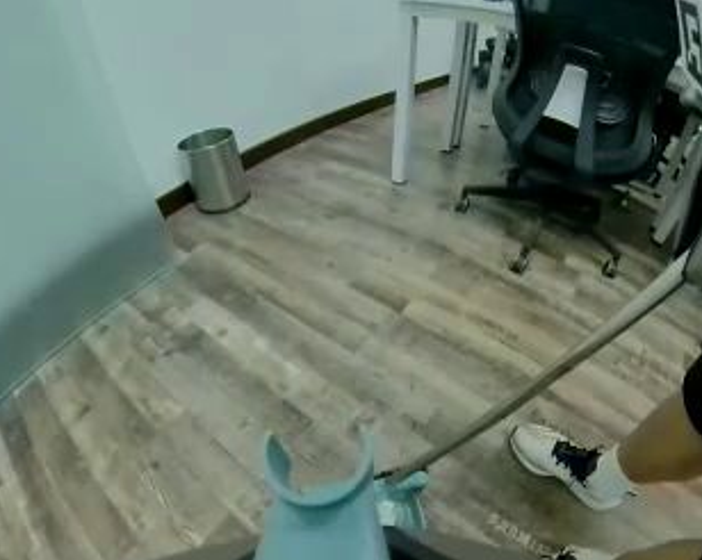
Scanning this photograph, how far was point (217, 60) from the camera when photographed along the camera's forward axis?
1364 millimetres

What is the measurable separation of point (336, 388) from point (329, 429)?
11.3cm

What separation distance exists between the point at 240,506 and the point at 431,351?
2.021 ft

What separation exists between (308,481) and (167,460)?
0.351 metres

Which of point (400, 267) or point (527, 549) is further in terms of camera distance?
point (400, 267)

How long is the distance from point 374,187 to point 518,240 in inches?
25.60

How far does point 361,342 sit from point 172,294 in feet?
2.195

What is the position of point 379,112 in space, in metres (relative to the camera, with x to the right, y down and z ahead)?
(0.197, -1.166, 2.366)

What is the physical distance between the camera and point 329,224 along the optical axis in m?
1.354

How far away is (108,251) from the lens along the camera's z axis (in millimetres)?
993

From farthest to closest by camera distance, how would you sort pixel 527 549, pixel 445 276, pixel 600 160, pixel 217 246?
pixel 217 246
pixel 445 276
pixel 600 160
pixel 527 549

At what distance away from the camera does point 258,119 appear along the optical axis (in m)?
1.669

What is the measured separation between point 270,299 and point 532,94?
1.032 metres

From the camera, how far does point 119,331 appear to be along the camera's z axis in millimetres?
979

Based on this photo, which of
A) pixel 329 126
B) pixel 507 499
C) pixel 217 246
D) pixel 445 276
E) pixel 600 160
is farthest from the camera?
pixel 329 126

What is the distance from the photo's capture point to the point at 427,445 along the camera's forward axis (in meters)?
0.703

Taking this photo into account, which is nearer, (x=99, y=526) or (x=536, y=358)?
(x=99, y=526)

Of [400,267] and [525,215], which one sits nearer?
[400,267]

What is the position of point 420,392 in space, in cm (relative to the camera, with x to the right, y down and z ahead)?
(17.5, 27.4, 80.5)

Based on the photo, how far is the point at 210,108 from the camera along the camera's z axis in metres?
1.439

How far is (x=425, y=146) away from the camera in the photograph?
192.0 centimetres

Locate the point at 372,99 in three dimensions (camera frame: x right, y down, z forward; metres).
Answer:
(0.146, -1.214, 2.264)

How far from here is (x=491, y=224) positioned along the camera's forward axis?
1.359 metres
